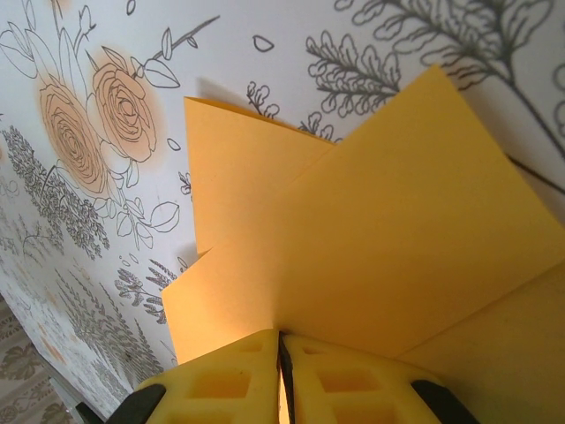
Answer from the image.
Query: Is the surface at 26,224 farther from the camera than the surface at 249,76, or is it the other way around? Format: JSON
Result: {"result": "surface at 26,224"}
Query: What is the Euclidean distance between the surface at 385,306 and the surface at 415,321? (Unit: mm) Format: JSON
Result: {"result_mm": 6}
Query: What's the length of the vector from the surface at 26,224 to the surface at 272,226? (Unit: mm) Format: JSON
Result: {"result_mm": 217}
